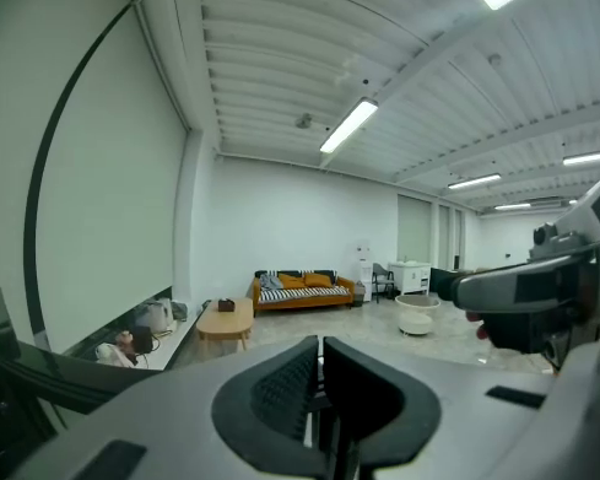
camera distance difference the surface at (285, 96) vs the surface at (152, 214) (m):
0.4
further back: the surface at (221, 327) or the surface at (457, 140):
surface at (457, 140)
spatial distance the surface at (352, 227) to the surface at (396, 117) (m):
2.4
the surface at (241, 162) range from camera (m):
3.4
range to the surface at (352, 227) (m):
4.0
range the surface at (241, 162) to the surface at (152, 214) (m):
2.3
the surface at (396, 117) camera distance (m):
2.1
